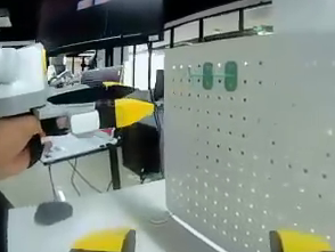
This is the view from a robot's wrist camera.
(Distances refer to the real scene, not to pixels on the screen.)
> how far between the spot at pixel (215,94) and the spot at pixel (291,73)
13.7 cm
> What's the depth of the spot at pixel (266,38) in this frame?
27.9 cm
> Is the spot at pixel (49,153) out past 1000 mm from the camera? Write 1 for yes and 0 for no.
0
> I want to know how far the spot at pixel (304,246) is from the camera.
8.1 cm
